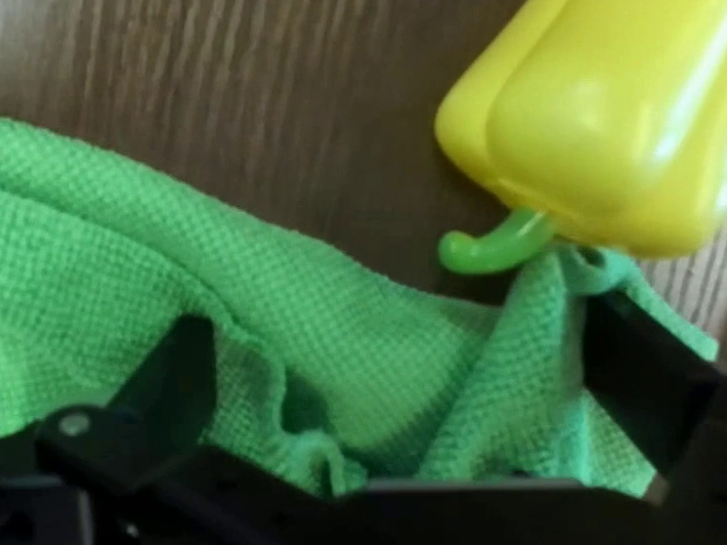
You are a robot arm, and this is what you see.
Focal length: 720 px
Where in the image can you see a yellow toy pepper?
Answer:
[624, 78]
How far is the spot at pixel [206, 527] located from the spot at pixel [294, 166] in cm?
Answer:
roughly 8.6 centimetres
